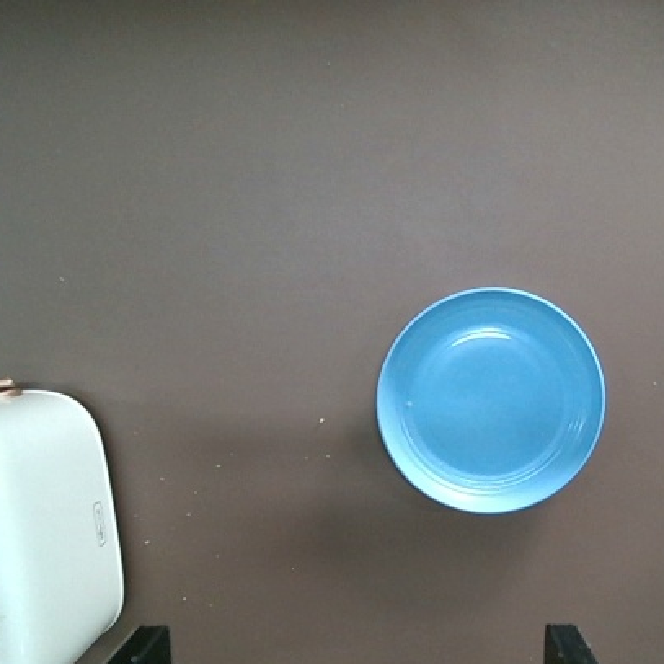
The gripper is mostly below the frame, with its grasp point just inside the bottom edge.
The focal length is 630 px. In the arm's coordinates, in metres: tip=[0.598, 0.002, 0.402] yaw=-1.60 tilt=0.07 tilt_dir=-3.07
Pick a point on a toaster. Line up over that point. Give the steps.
Toaster: pixel (13, 540)
Going straight down, the gripper lands at: (385, 397)
Error right in the image ≈ -0.252 m
Error up in the image ≈ -0.072 m
Image right, in the arm's axes = (cos(yaw), sin(yaw)) = (cos(-1.60), sin(-1.60)) = (-0.029, -1.000)
Image up, in the arm's axes = (-sin(yaw), cos(yaw)) = (1.000, -0.029)
Move = error right × image right + error up × image up = -0.252 × (-0.029, -1.000) + (-0.072) × (1.000, -0.029) = (-0.065, 0.254) m
Target = tip + move = (0.598, 0.002) + (-0.065, 0.254) = (0.533, 0.256) m
Length of the move = √((-0.065)² + 0.254²) = 0.262 m
Lined up to begin with (within 0.02 m)? 0.262 ≥ 0.02, so no
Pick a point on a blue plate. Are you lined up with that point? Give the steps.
Blue plate: pixel (488, 402)
Going straight down, the gripper lands at: (385, 397)
Error right in the image ≈ 0.091 m
Error up in the image ≈ -0.008 m
Image right, in the arm's axes = (cos(yaw), sin(yaw)) = (cos(-1.60), sin(-1.60)) = (-0.029, -1.000)
Image up, in the arm's axes = (-sin(yaw), cos(yaw)) = (1.000, -0.029)
Move = error right × image right + error up × image up = 0.091 × (-0.029, -1.000) + (-0.008) × (1.000, -0.029) = (-0.011, -0.091) m
Target = tip + move = (0.598, 0.002) + (-0.011, -0.091) = (0.587, -0.089) m
Length of the move = √((-0.011)² + (-0.091)²) = 0.092 m
Lined up (within 0.02 m)? 0.092 ≥ 0.02, so no
